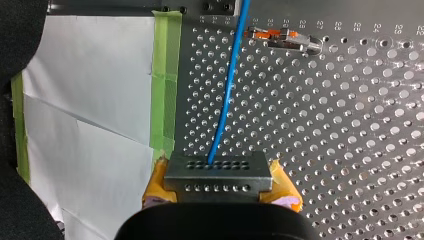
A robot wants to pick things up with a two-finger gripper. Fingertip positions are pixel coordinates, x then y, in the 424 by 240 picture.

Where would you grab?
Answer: [[281, 57], [285, 17]]

